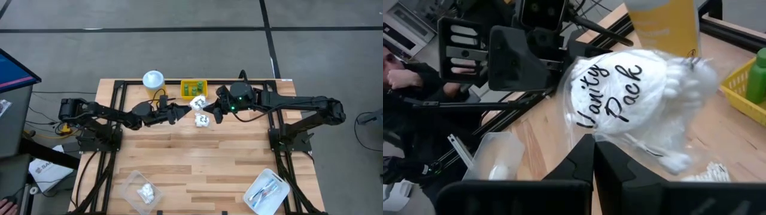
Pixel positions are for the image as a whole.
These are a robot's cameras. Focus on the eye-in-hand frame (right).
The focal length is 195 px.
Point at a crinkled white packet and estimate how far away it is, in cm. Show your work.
Pixel: (622, 96)
Opposite edges: (618, 142), (651, 51)
Size in the image = sqrt((651 - 618)**2 + (142 - 51)**2) = 97 px
Actual size ~ 5.8 cm
Depth = focal length * actual size / size in the image = 195 * 5.8 / 97 = 11.7 cm
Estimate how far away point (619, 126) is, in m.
0.107
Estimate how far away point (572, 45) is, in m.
0.200
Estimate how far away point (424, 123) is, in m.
0.546
